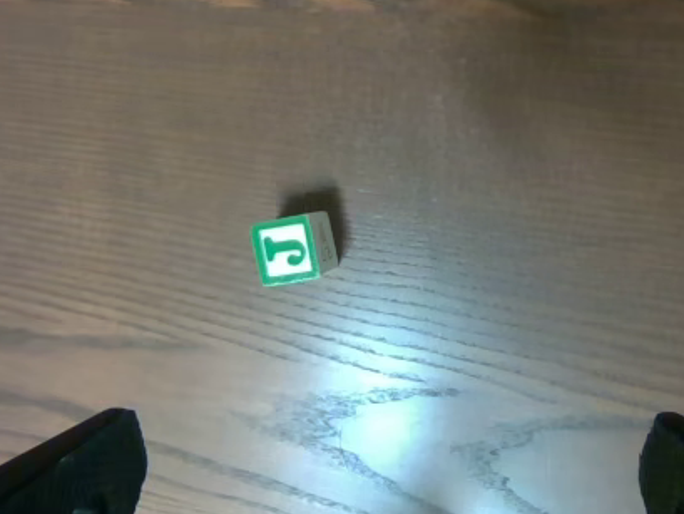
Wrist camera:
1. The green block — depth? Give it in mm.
250 mm
